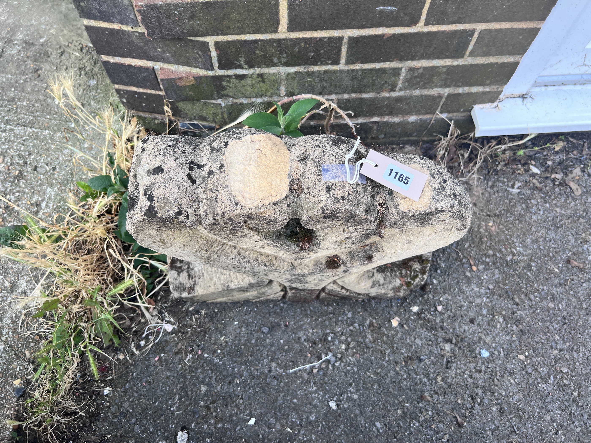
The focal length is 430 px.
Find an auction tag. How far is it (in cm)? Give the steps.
Position in the image: (395, 175)
Endpoints: (363, 163), (422, 188)
Size in the image = √((422 - 363)² + (188 - 163)²) = 64 px
Real size ≈ 8.4 cm
Distance from the camera = focal length × real size / size in the image = 430 × 8.4 / 64 = 56.4 cm
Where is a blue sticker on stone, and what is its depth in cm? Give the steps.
Position in the image: (340, 173)
Endpoints: (322, 171), (364, 176)
Size in the image = √((364 - 322)² + (176 - 171)²) = 42 px
Real size ≈ 5.6 cm
Distance from the camera = focal length × real size / size in the image = 430 × 5.6 / 42 = 57.3 cm
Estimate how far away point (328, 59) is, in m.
0.843
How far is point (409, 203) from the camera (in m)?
0.584
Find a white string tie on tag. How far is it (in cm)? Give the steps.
Position in the image: (356, 165)
Endpoints: (352, 184), (359, 137)
Size in the image = √((359 - 352)² + (184 - 137)²) = 48 px
Real size ≈ 6.2 cm
Distance from the camera = focal length × real size / size in the image = 430 × 6.2 / 48 = 55.5 cm
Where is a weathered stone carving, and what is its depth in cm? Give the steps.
Position in the image: (285, 218)
Endpoints: (129, 202), (462, 235)
Size in the image = √((462 - 129)² + (235 - 202)²) = 335 px
Real size ≈ 46.3 cm
Distance from the camera = focal length × real size / size in the image = 430 × 46.3 / 335 = 59.4 cm
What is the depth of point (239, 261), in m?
0.711
